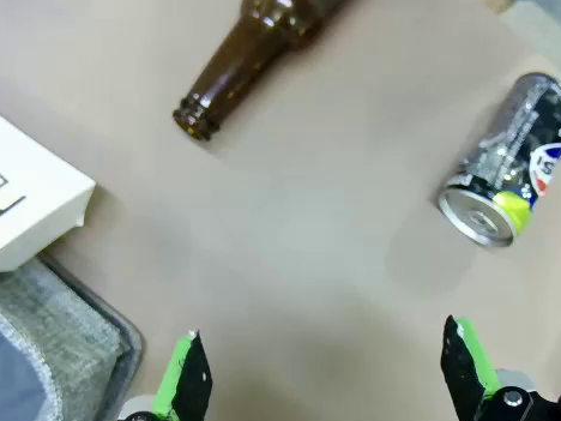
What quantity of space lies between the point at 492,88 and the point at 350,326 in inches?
7.60

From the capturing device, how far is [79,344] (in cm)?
18.2

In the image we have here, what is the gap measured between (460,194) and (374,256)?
0.205ft

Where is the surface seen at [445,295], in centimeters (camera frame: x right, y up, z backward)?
(10.2, -5.2, -25.4)

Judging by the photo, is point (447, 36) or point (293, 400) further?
point (447, 36)

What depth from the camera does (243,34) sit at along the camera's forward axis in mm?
231

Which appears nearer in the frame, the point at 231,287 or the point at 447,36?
the point at 231,287

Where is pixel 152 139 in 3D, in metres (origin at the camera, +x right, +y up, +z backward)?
(-0.078, 0.043, -0.257)

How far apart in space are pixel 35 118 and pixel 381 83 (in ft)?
0.753

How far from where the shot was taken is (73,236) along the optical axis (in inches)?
9.69

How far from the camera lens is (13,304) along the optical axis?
0.546 feet

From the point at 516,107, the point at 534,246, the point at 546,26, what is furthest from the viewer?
the point at 546,26

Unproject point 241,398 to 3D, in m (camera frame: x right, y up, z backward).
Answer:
(-0.024, -0.109, -0.238)

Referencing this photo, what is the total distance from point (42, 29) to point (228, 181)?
18.3 centimetres

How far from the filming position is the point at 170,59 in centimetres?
26.5

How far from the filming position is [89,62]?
0.861 ft

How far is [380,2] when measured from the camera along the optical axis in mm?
282

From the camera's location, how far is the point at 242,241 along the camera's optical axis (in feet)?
0.825

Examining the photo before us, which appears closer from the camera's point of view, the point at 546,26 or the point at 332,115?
the point at 332,115

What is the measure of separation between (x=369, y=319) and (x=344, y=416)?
0.202 feet

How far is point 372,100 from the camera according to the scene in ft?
0.884

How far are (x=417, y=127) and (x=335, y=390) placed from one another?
17.2cm

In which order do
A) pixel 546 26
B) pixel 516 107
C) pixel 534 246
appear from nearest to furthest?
pixel 516 107, pixel 534 246, pixel 546 26
